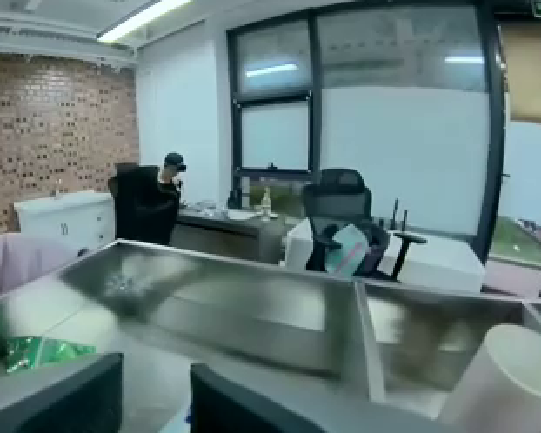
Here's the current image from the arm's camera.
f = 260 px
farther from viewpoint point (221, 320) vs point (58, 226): point (58, 226)
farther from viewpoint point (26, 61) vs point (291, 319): point (26, 61)
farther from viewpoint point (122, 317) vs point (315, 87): point (315, 87)
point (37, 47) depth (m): 1.76
